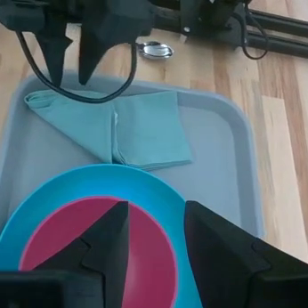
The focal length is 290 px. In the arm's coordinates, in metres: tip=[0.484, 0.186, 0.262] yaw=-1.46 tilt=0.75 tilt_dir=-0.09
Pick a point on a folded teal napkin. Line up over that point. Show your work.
Folded teal napkin: pixel (128, 129)
Going straight down, the gripper lands at: (96, 256)
Gap right in the image ≈ 0.038 m
Gap up in the image ≈ 0.175 m
Image right, in the arm's axes = (cos(yaw), sin(yaw)) = (cos(-1.46), sin(-1.46)) = (0.111, -0.994)
Image up, in the arm's axes = (-sin(yaw), cos(yaw)) = (0.994, 0.111)
Move = gap right · image right + gap up · image up = 0.038 · (0.111, -0.994) + 0.175 · (0.994, 0.111) = (0.178, -0.018) m
New position = tip + move = (0.484, 0.186) + (0.178, -0.018) = (0.662, 0.168) m
Distance to move = √(0.178² + (-0.018)²) = 0.179 m
Lined up already (within 0.02 m)? 0.179 ≥ 0.02, so no
